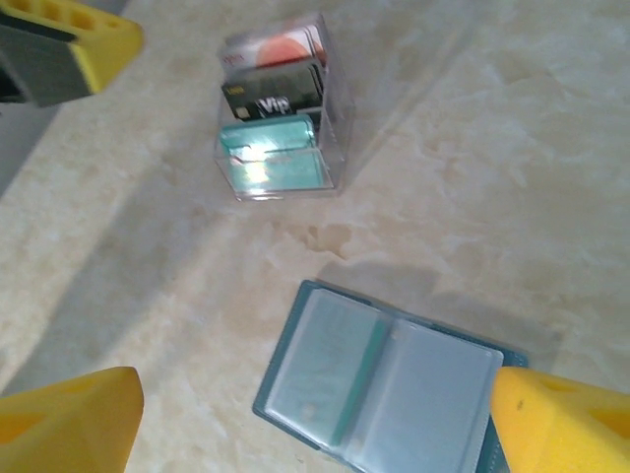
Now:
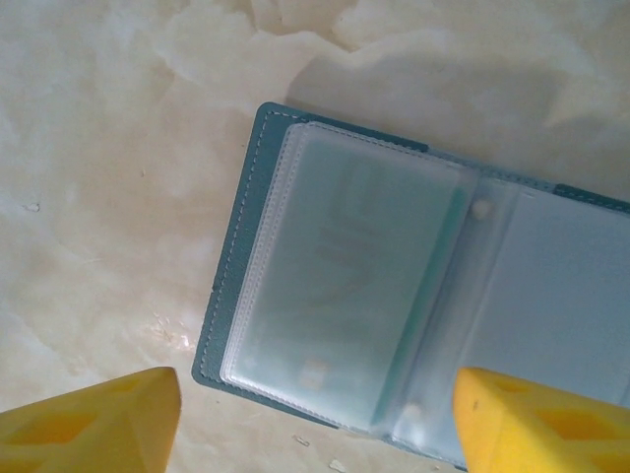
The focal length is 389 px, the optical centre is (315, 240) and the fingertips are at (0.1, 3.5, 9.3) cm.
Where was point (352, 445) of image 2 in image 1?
[325, 467]
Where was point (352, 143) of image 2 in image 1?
[337, 299]
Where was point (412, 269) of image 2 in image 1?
[357, 360]
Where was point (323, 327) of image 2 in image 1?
[315, 386]
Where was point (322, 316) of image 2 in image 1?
[315, 380]
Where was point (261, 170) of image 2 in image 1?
[299, 309]
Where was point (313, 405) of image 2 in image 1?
[305, 430]
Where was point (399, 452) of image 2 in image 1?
[347, 471]
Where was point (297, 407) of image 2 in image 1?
[297, 430]
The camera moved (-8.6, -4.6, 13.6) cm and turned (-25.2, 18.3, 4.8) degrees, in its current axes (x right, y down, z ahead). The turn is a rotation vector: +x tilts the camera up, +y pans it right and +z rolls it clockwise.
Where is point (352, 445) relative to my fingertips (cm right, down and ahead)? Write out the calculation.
In image 1: (325, 467)
Lens distortion: small
Without the rotation = (325, 467) rotated by (25.2, -18.3, -4.8) degrees = (214, 281)
Parallax in y = 281 − 445 = -164 px
Pixels from centre = 281 − 240 = 41 px
Depth = (focal length × move down − pixels from centre × move ahead) ÷ parallax = (389 × (-4.6) − 41 × 13.6) ÷ (-164) = (-1789.4 − 557.6) ÷ (-164) = -2347 ÷ (-164) = 14.3 cm
Right of the camera = (x − centre x) × depth ÷ focal length = (352 − 315) × 14.3 ÷ 389 = 1.4 cm
Down from the camera = (y − centre y) × depth ÷ focal length = (445 − 240) × 14.3 ÷ 389 = 7.5 cm
From the fingertips = (right, down, depth) − fingertips = (1.4, 7.5, 14.3) − (0.1, 3.5, 9.3) = (1.3, 4.0, 5.0) cm
Between the fingers? no
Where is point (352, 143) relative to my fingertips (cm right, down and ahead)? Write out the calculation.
In image 1: (337, 299)
Lens distortion: small
Without the rotation = (337, 299) rotated by (25.2, -18.3, -4.8) degrees = (205, 125)
Parallax in x = 205 − 352 = -147 px
Pixels from centre = 205 − 315 = -110 px
Depth = (focal length × move right − pixels from centre × move ahead) ÷ parallax = (389 × (-8.6) − (-110) × 13.6) ÷ (-147) = (-3345.4 − (-1496)) ÷ (-147) = -1849.4 ÷ (-147) = 12.6 cm
Right of the camera = (x − centre x) × depth ÷ focal length = (352 − 315) × 12.6 ÷ 389 = 1.2 cm
Down from the camera = (y − centre y) × depth ÷ focal length = (143 − 240) × 12.6 ÷ 389 = -3.1 cm
From the fingertips = (right, down, depth) − fingertips = (1.2, -3.1, 12.6) − (0.1, 3.5, 9.3) = (1.1, -6.6, 3.3) cm
Between the fingers? no
